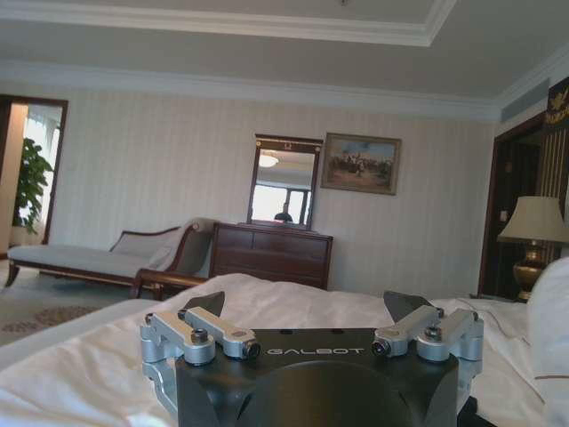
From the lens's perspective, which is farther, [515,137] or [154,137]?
[154,137]

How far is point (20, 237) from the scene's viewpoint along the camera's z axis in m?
4.46

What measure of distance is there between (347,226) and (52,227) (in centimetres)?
332.7

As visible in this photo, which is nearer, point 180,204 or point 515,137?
point 515,137

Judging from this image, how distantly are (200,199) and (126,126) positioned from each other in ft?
3.98

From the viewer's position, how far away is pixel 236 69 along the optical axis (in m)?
3.61

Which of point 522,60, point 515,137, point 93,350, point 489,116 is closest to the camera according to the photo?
point 93,350

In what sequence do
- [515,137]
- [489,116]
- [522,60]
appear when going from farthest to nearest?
[489,116] → [515,137] → [522,60]

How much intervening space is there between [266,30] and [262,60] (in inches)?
19.38

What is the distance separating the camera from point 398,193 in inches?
144.36

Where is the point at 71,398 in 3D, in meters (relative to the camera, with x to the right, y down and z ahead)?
(-0.311, 0.263, 0.505)

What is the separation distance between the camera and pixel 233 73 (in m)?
3.69

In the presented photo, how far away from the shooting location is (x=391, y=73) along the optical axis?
3280mm

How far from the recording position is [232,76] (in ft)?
12.45

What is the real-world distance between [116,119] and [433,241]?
3737 mm

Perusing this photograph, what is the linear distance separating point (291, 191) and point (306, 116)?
2.715 ft

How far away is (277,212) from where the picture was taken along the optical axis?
12.308 feet

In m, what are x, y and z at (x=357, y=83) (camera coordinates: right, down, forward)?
(0.734, -1.375, 3.579)

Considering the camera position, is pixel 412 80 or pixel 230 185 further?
pixel 230 185

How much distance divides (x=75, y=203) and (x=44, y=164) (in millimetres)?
845

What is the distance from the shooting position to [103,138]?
398.5 centimetres

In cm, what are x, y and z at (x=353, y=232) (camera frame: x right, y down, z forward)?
(70.8, 15.7, 369.4)

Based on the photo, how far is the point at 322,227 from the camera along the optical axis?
3725 millimetres
